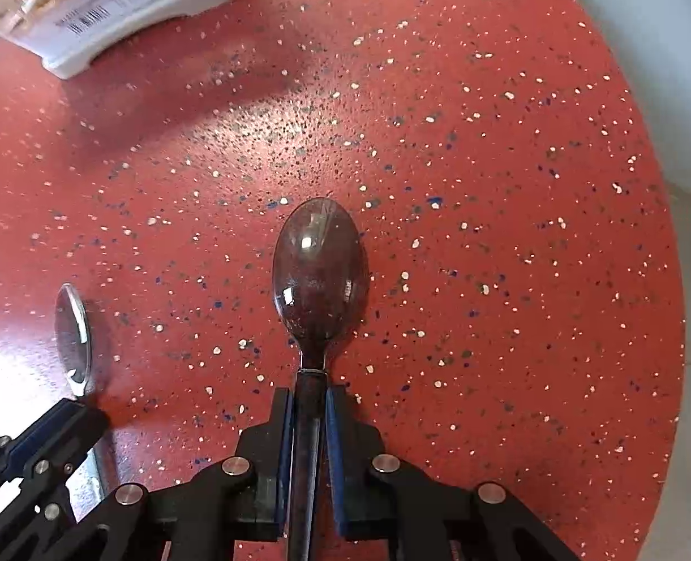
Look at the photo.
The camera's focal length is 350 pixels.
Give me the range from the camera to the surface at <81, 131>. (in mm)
Maybe 133 mm.
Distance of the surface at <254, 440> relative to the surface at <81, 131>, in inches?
The distance is about 6.9 in.
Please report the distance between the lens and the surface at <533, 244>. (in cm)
10.6 cm.
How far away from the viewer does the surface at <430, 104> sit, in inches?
Depth: 4.4 in.
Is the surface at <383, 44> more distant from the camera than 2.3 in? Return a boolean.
True
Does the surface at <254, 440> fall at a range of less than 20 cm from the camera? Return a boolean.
True
